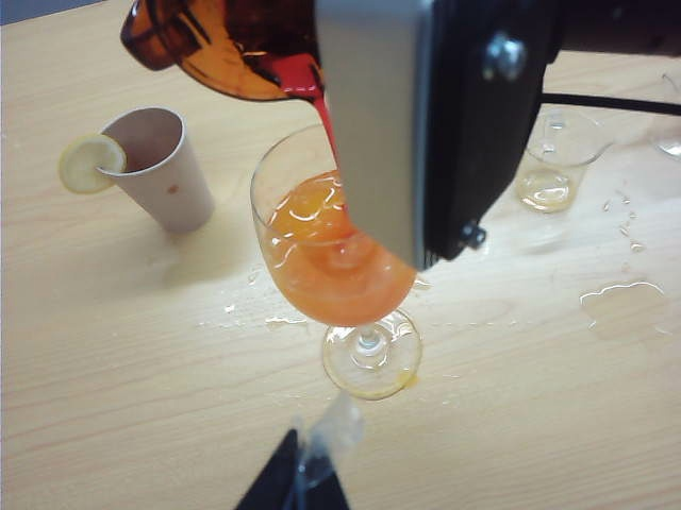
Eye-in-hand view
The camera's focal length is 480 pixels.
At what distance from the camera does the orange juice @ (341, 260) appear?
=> I'd say 201 millimeters.
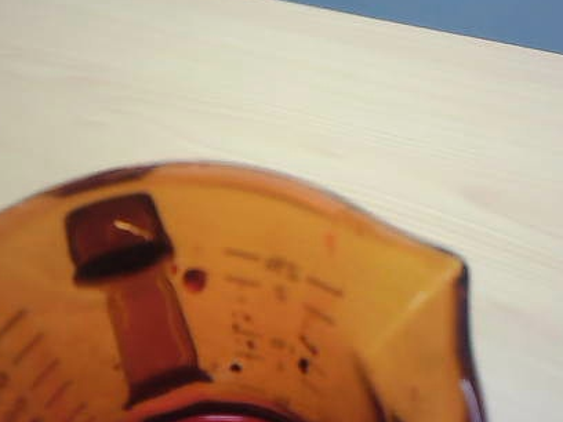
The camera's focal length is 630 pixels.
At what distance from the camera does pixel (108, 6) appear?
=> I'd say 565 millimeters.
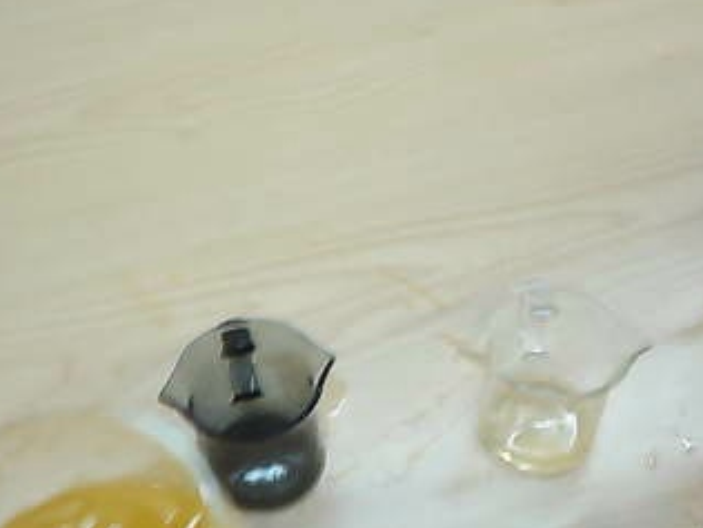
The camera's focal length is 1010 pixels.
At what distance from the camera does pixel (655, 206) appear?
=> I'd say 532 millimeters.
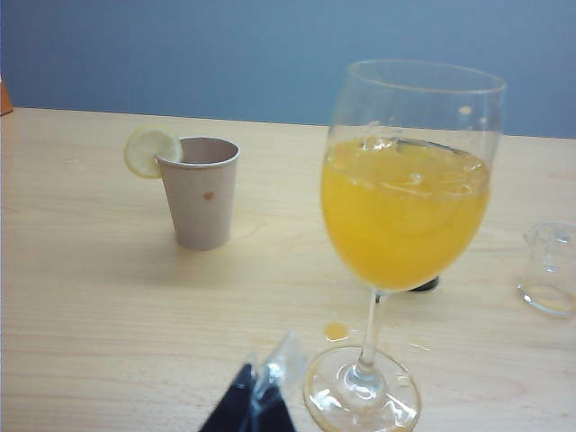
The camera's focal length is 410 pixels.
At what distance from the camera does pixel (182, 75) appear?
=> I'd say 738 millimeters.
